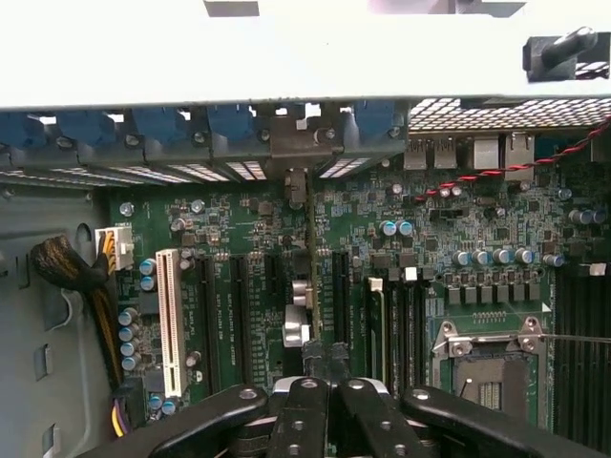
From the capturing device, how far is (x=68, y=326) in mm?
189

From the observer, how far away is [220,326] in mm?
230

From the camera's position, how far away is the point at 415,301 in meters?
0.229

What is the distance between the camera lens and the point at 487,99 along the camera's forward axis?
0.093 m

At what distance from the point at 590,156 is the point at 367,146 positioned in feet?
0.559

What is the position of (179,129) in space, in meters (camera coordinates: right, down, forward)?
(-0.036, -0.030, 0.108)

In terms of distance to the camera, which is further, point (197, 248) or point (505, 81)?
point (197, 248)

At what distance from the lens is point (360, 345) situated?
9.25 inches

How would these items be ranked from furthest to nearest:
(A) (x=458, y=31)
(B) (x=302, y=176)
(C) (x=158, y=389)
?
1. (C) (x=158, y=389)
2. (B) (x=302, y=176)
3. (A) (x=458, y=31)

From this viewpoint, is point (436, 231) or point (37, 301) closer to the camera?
point (37, 301)

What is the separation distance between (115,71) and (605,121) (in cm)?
22.6

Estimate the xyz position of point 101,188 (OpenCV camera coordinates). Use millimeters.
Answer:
(-119, -27, 219)

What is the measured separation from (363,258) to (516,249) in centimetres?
9.8

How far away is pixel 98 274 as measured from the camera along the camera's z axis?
171mm

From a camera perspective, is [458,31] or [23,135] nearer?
[458,31]

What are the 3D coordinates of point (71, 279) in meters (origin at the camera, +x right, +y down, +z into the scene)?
(-0.099, 0.019, 0.158)

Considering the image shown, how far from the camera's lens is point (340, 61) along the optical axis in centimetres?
7.6

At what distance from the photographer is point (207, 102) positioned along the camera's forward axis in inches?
3.03

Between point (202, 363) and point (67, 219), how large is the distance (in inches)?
4.40

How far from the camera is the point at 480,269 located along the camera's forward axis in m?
0.236

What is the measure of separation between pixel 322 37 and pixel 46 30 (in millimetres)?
54

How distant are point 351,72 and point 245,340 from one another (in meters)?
0.188

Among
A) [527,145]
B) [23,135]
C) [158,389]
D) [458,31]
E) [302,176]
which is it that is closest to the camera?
[458,31]
